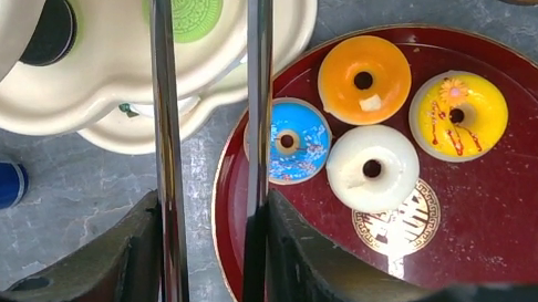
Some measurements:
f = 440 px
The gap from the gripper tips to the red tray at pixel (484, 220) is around 0.297 meters.
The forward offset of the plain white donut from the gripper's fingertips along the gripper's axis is 0.133 meters.
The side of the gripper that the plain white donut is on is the right.
